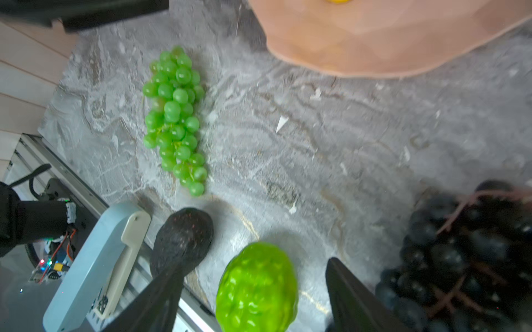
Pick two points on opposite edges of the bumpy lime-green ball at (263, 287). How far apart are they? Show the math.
Physical size ≈ 6.5 cm
Opposite edges: (219, 287), (297, 287)
Size in pixels = 297 − 219 = 78 px
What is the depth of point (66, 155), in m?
0.382
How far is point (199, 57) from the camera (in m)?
0.287
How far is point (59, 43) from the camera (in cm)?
46.6
